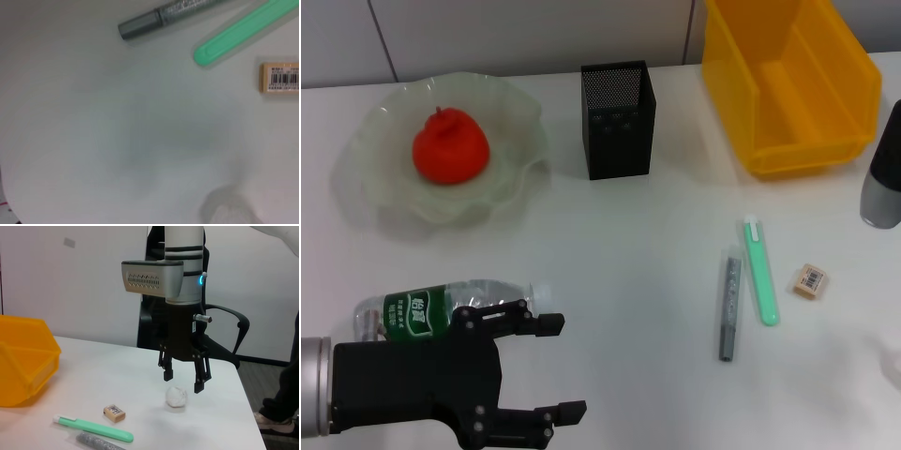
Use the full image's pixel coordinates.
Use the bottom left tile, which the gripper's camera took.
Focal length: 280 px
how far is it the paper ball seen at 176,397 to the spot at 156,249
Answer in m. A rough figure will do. Approx. 1.42 m.
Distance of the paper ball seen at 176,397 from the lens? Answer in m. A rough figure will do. Approx. 0.52 m.
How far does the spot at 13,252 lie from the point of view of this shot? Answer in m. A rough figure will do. Approx. 0.78 m.
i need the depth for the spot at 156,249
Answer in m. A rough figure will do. Approx. 1.78 m.
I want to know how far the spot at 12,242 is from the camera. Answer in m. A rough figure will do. Approx. 0.77 m.
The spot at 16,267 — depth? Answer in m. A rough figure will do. Approx. 0.80 m.
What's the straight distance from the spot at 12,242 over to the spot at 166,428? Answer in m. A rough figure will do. Approx. 0.65 m.
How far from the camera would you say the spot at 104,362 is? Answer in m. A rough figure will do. Approx. 0.68 m.
